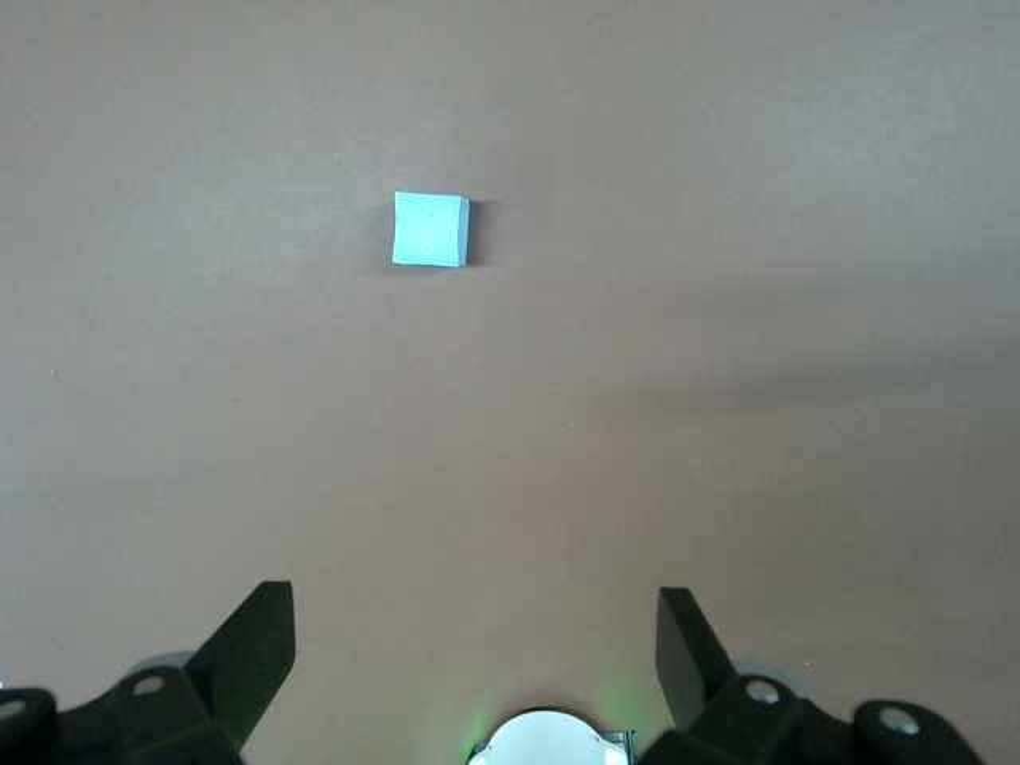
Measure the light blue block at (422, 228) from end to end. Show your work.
True size: about 6.2 cm
Opposite edges: (395, 227), (467, 231)
Size in pixels = sqrt((467 - 395)^2 + (231 - 227)^2) = 72 px
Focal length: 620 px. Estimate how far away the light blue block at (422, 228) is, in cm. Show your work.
Distance from the camera = focal length * true size / size in pixels = 620 * 6.2 / 72 = 53.4 cm
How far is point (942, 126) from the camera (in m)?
0.556
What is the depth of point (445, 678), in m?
0.708
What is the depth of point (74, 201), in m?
0.601
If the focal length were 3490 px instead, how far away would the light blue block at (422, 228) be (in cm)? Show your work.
Distance from the camera = focal length * true size / size in pixels = 3490 * 6.2 / 72 = 300.5 cm
